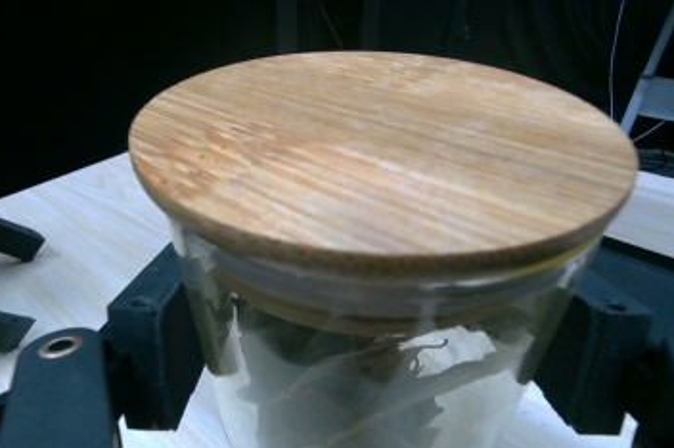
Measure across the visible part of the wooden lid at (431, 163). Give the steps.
Actual size ≈ 6.6 cm
Opposite edges: (134, 163), (636, 163)
Size in the image = 636 − 134 = 502 px
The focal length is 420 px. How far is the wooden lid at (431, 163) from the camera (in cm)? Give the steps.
Depth = focal length × actual size ÷ size in the image = 420 × 6.6 ÷ 502 = 5.5 cm
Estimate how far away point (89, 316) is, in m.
0.271
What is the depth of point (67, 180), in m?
0.427
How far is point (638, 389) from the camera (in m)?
0.066
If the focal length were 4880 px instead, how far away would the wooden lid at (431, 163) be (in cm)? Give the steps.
Depth = focal length × actual size ÷ size in the image = 4880 × 6.6 ÷ 502 = 64.2 cm
